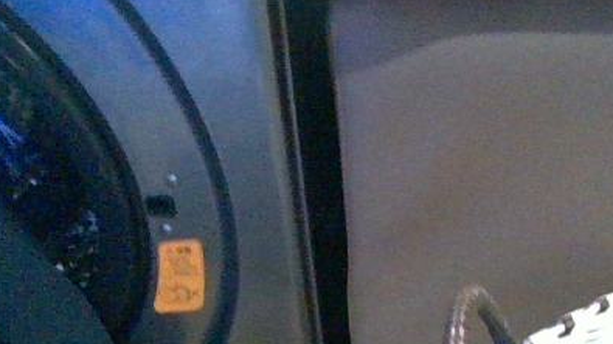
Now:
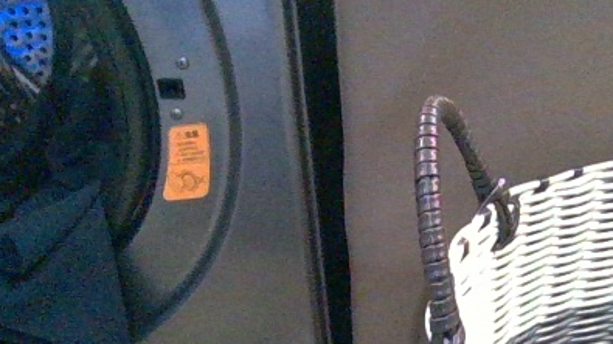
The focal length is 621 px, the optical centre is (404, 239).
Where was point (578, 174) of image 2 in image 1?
[604, 307]
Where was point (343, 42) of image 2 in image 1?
[348, 157]
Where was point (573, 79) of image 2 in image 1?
[596, 198]
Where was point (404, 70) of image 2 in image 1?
[413, 186]
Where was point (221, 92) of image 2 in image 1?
[215, 209]
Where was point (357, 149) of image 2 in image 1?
[362, 260]
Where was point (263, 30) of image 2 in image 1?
[260, 150]
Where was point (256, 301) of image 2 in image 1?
out of view
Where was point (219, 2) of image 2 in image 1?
[212, 122]
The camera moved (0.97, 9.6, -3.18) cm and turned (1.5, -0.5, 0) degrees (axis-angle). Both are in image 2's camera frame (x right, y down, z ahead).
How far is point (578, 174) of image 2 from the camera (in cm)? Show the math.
In image 1: (604, 307)
Lens distortion: small
Without the rotation = (604, 307) rotated by (-1.5, 0.5, 0) degrees = (611, 324)
Disparity in y = 324 − 174 = 150 px
Pixels from centre = 324 − 239 = 85 px
Depth = (focal length × move down − pixels from centre × move ahead) / disparity = (621 × 9.6 − 85 × (-3.18)) / 150 = (5961.6 − (-270.3)) / 150 = 6231.9 / 150 = 41.5 cm
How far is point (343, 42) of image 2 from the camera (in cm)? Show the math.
In image 1: (348, 157)
Lens distortion: small
Without the rotation = (348, 157) rotated by (-1.5, 0.5, 0) degrees = (354, 174)
Disparity in y = 174 − 42 = 132 px
Pixels from centre = 174 − 239 = -65 px
Depth = (focal length × move down − pixels from centre × move ahead) / disparity = (621 × 9.6 − (-65) × (-3.18)) / 132 = (5961.6 − 206.7) / 132 = 5754.9 / 132 = 43.6 cm
